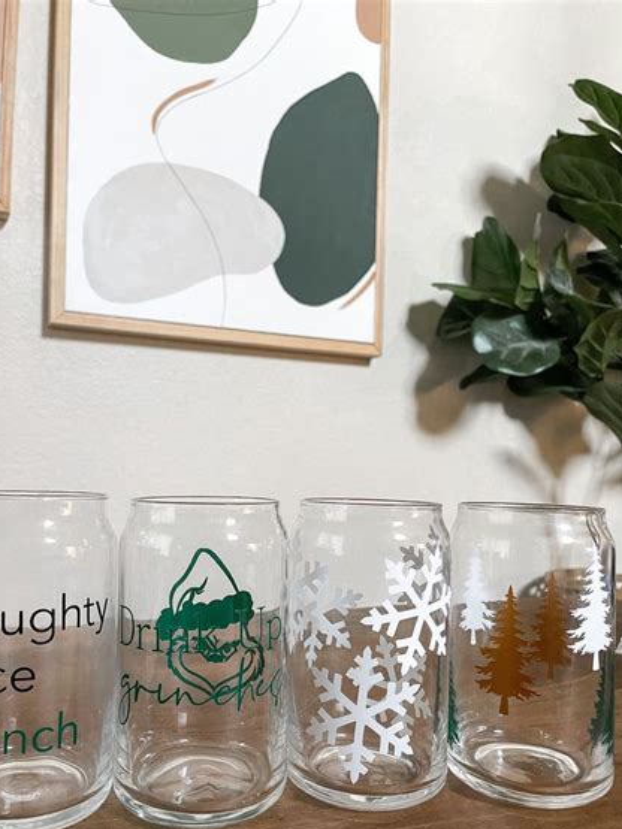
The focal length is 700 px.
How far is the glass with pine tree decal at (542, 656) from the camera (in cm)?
44.3
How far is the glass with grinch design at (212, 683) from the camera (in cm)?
40.7
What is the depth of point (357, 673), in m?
0.432
